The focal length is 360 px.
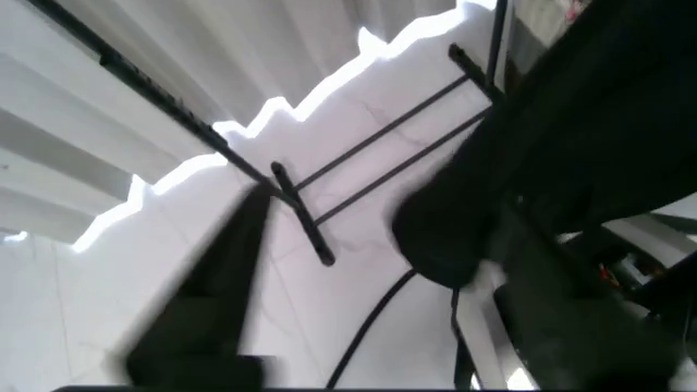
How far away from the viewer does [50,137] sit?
1.013 metres

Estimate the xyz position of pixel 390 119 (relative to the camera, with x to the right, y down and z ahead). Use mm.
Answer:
(149, -253, 1136)

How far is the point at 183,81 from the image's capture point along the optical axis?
3.500ft

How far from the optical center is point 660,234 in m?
0.660

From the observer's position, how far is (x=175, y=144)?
1.223 meters

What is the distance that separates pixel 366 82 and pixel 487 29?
0.426 m

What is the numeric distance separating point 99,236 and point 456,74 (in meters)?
1.303

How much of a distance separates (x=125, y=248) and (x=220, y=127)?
509mm

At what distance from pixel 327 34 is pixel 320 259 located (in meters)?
0.711

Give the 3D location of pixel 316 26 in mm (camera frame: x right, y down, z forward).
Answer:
(-85, -532, 1093)

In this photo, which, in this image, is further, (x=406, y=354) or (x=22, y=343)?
(x=22, y=343)

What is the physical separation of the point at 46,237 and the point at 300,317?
97.2 cm

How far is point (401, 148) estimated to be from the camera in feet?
3.605

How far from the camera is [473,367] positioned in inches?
27.06

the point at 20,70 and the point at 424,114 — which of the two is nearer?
the point at 20,70

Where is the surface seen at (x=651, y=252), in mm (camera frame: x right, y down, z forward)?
(574, 101, 650)

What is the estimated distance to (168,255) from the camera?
112.6cm

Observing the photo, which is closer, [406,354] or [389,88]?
[406,354]

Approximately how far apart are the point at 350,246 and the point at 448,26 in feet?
2.636

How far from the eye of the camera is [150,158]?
1223mm

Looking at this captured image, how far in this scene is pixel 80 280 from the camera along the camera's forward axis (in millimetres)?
1152
